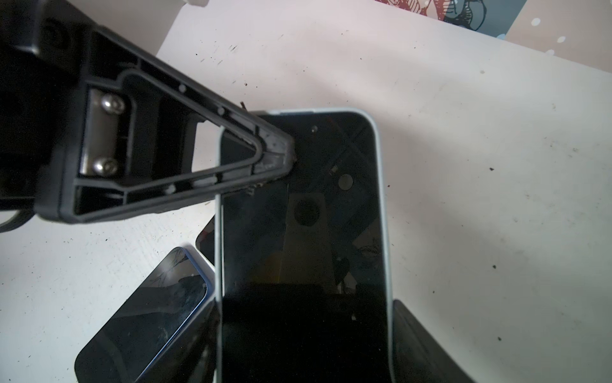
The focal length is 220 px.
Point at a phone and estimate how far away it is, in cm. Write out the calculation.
Pixel: (302, 275)
Endpoints: (220, 245), (388, 245)
Size in pixels = 388 - 220 = 168 px
Physical size ~ 7.0 cm
Depth = focal length * physical size / size in pixels = 220 * 7.0 / 168 = 9.2 cm
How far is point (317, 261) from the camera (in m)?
0.090
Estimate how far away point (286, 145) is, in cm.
8.8
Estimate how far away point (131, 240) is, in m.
0.273
